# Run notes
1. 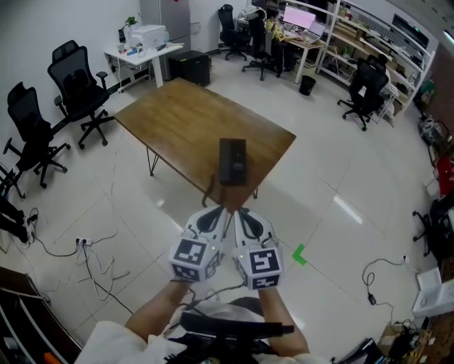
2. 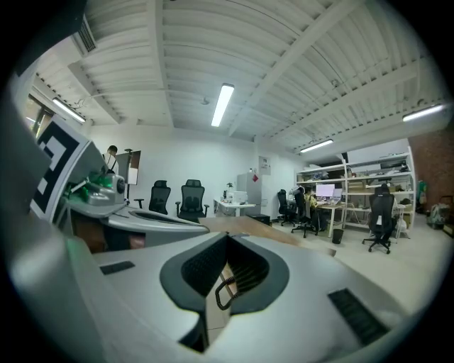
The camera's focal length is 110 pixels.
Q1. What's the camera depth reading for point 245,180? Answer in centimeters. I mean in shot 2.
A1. 252 centimeters

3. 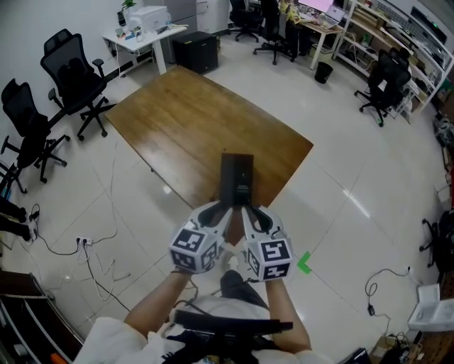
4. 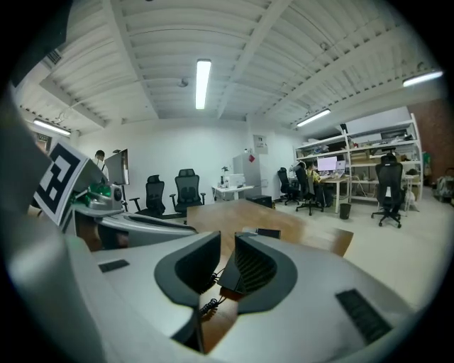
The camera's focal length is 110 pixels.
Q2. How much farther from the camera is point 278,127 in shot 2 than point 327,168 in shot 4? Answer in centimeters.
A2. 54 centimeters

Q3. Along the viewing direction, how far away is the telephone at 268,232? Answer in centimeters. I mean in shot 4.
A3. 27 centimeters

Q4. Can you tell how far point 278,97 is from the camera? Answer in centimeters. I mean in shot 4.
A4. 207 centimeters

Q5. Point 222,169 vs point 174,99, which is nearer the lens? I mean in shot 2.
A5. point 174,99

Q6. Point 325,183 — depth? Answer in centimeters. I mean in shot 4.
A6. 193 centimeters

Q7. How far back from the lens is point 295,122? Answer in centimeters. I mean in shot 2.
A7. 225 centimeters

